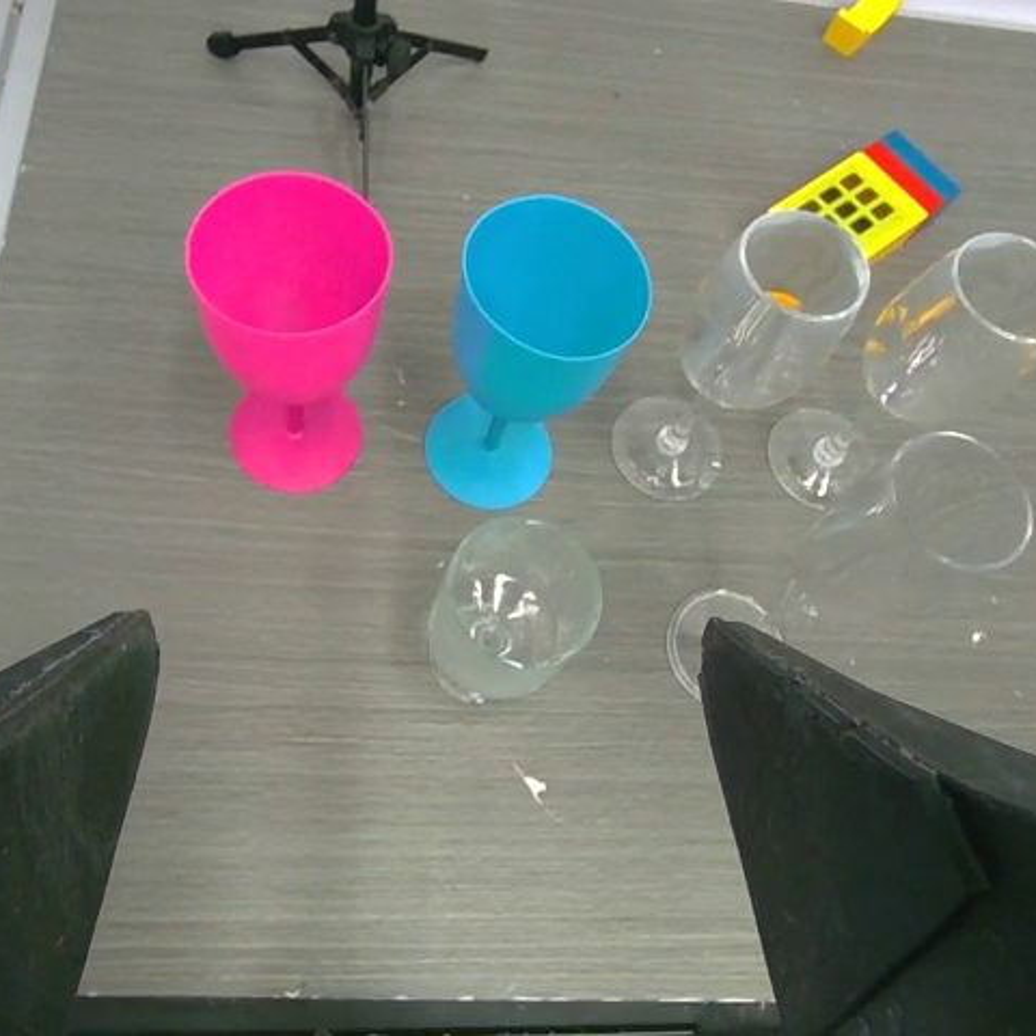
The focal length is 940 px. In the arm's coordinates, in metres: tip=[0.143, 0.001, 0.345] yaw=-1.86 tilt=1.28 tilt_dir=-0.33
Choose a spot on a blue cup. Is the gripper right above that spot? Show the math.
Blue cup: at (553, 301)
Where the gripper would land: (348, 826)
Gap right in the image: about 0.087 m
Gap up in the image: about 0.234 m
Image right, in the arm's axes = (cos(yaw), sin(yaw)) = (cos(-1.86), sin(-1.86)) = (-0.285, -0.958)
Image up, in the arm's axes = (-sin(yaw), cos(yaw)) = (0.958, -0.285)
Move = gap right * image right + gap up * image up = 0.087 * (-0.285, -0.958) + 0.234 * (0.958, -0.285) = (0.199, -0.150) m
Goal = tip + move = (0.143, 0.001) + (0.199, -0.150) = (0.342, -0.149) m
Length of the move = sqrt(0.199^2 + (-0.150)^2) = 0.249 m
Lined up (within 0.02 m)? 0.249 >= 0.02, so no
